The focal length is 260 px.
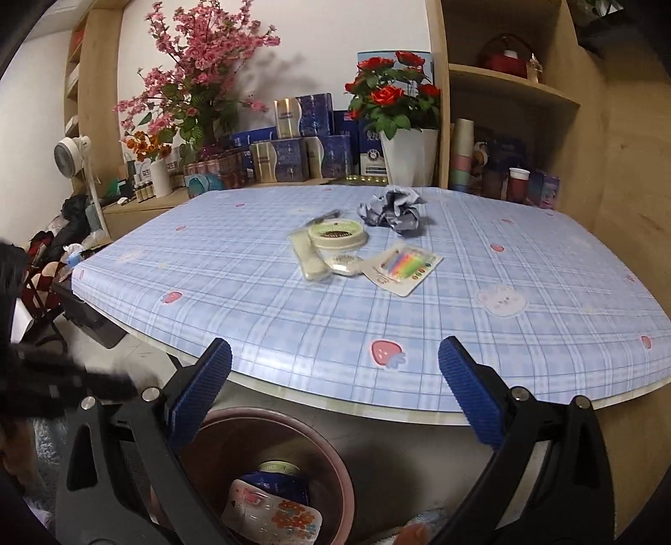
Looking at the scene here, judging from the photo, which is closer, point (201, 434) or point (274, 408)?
point (201, 434)

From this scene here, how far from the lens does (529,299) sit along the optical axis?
0.235m

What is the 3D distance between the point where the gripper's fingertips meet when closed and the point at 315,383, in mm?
83

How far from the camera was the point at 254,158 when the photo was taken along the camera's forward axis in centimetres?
92.1

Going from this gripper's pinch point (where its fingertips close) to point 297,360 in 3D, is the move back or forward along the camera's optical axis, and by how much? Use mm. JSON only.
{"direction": "forward", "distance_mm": 74}

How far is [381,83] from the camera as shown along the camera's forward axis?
20.59 inches

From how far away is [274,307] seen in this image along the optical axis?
0.835 feet

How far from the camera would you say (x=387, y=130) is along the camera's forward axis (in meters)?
0.541

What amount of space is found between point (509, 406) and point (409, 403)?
0.123 meters

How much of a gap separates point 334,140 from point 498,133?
629 millimetres

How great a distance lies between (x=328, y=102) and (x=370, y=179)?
12.69 inches

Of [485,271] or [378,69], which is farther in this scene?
[378,69]

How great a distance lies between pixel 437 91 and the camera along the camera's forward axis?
53.5 centimetres

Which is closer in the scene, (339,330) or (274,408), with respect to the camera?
(339,330)

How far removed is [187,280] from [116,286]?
0.150 m

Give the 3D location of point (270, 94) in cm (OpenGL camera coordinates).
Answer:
(-29.6, 79.1, -94.9)

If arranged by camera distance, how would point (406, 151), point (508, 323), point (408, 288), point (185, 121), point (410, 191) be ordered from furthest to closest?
point (185, 121) > point (406, 151) > point (410, 191) > point (408, 288) > point (508, 323)

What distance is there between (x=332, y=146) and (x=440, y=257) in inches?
27.50

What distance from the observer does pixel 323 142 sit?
33.64 inches

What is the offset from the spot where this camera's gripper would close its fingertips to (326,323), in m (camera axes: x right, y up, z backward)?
(-0.010, -0.013, -0.104)

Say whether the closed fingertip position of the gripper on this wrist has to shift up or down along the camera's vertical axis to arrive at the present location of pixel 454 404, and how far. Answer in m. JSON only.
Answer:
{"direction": "down", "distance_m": 0.066}

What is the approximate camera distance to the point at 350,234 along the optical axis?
0.356 m

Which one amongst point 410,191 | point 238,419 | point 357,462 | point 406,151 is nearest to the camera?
point 238,419

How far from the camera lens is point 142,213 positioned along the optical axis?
1012 millimetres

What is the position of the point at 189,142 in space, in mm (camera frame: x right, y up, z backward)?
(-720, 619, -1009)

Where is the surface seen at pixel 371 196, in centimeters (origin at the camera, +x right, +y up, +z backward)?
(8.3, 17.1, -59.0)

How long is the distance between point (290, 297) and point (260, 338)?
61 mm
